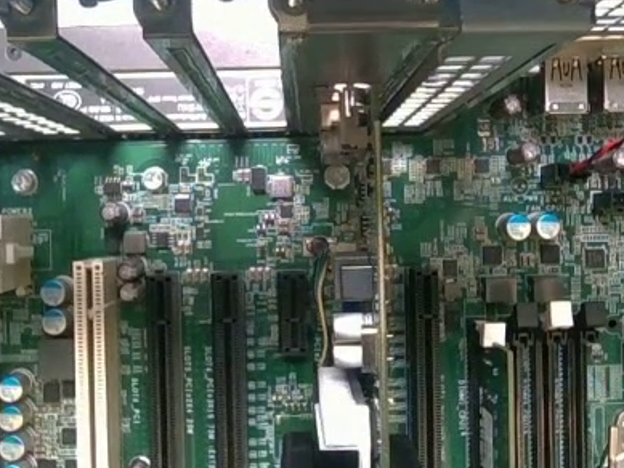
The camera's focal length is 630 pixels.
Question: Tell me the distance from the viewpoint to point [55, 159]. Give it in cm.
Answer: 20.1 centimeters from the camera.

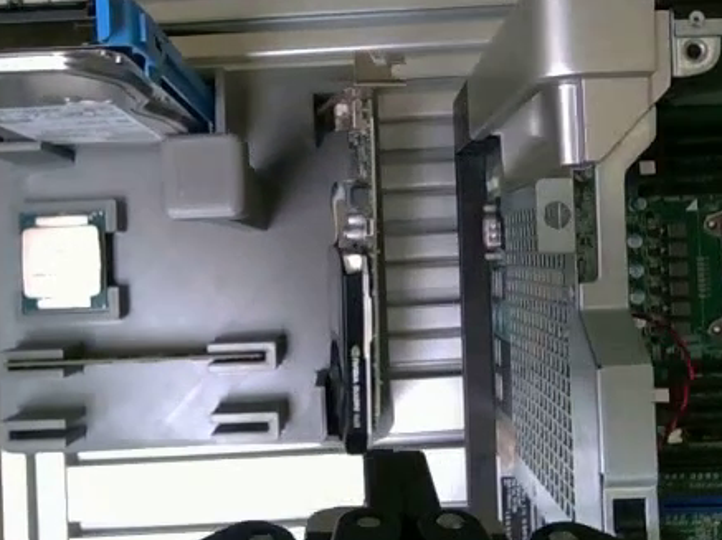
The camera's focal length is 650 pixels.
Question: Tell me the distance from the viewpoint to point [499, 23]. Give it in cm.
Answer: 36.2 centimeters from the camera.

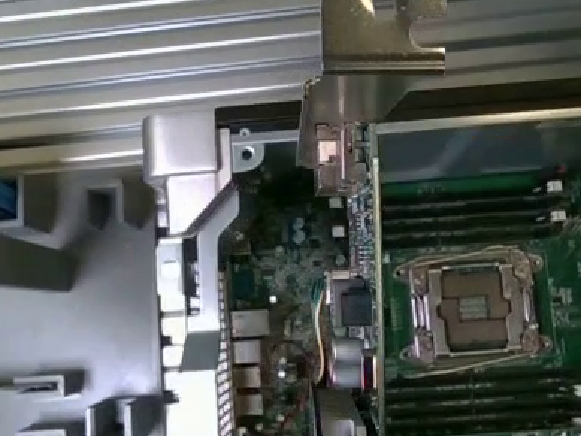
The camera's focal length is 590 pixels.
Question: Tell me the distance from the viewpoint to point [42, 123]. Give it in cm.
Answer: 45.8 centimeters from the camera.

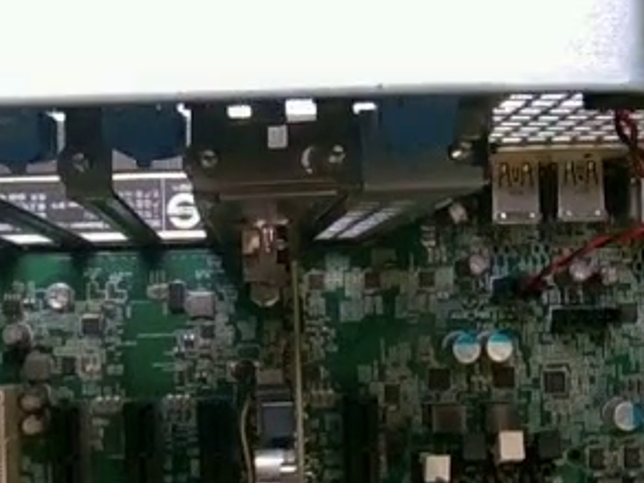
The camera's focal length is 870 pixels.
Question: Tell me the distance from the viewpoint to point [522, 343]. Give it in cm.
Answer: 25.4 centimeters from the camera.

